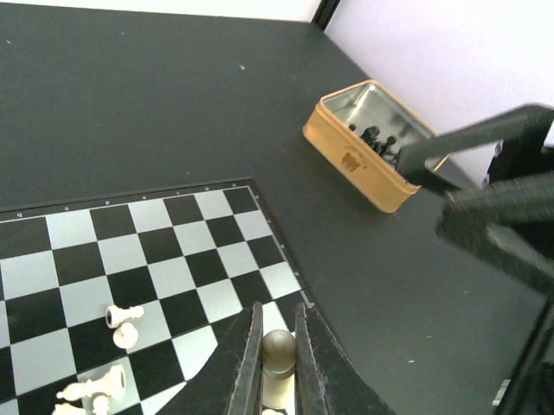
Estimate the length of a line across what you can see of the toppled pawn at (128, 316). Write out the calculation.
Physical span ≈ 2.4 cm
Edges: (106, 316), (141, 316)
Apparent span = 141 − 106 = 35 px
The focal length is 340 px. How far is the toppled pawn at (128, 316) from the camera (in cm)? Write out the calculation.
Depth = focal length × physical span / apparent span = 340 × 2.4 / 35 = 23.3 cm
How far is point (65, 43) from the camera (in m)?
0.416
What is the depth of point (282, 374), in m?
0.091
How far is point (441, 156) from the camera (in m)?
0.177
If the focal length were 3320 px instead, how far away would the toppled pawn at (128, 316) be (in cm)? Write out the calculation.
Depth = focal length × physical span / apparent span = 3320 × 2.4 / 35 = 227.7 cm
